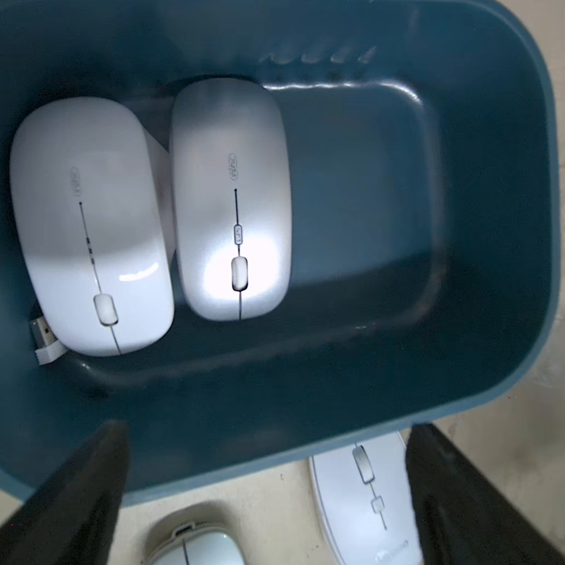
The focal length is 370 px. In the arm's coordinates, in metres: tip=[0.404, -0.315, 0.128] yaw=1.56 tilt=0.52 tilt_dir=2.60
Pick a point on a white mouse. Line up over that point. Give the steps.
White mouse: at (90, 231)
Going straight down, the gripper lands at: (219, 329)
Gap right in the picture ≈ -0.055 m
Gap up in the picture ≈ 0.049 m
Picture right, in the arm's axes = (cos(yaw), sin(yaw)) = (cos(1.56), sin(1.56)) = (0.011, 1.000)
Picture up, in the arm's axes = (-sin(yaw), cos(yaw)) = (-1.000, 0.011)
Move = gap right × picture right + gap up × picture up = -0.055 × (0.011, 1.000) + 0.049 × (-1.000, 0.011) = (-0.050, -0.054) m
New position = tip + move = (0.404, -0.315) + (-0.050, -0.054) = (0.354, -0.369) m
Distance to move = √((-0.050)² + (-0.054)²) = 0.074 m
Already lined up (within 0.02 m)? 0.074 ≥ 0.02, so no
